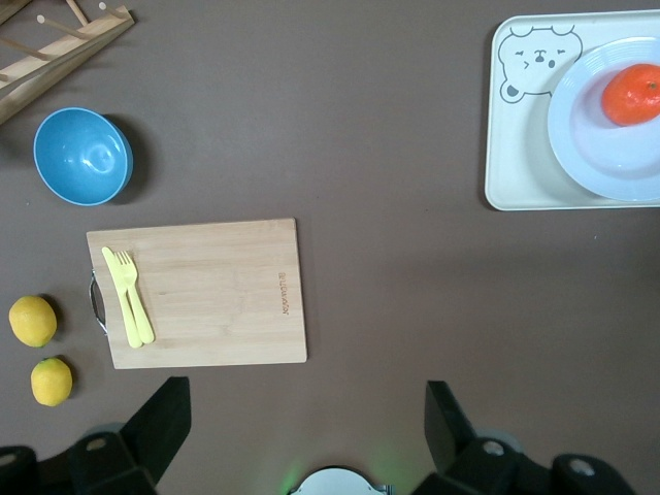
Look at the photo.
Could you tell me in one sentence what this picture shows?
A robot gripper's black fingers reach over a grayish-brown table holding a blue bowl, two lemons, a wooden board with a yellow knife and fork, a wooden rack, and a white tray with a plate and a round orange-red fruit.

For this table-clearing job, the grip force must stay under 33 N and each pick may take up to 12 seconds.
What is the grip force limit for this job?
The grip force must stay under 33 N.

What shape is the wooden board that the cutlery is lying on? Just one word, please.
Rectangular

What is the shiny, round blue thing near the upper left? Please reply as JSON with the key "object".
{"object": "bowl"}

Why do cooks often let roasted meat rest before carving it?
To help it keep its juices

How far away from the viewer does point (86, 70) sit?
Depth: 58.5cm.

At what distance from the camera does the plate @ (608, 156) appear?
About 58.5cm from the camera.

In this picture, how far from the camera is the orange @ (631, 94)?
The camera is 52.2cm from the orange @ (631, 94).

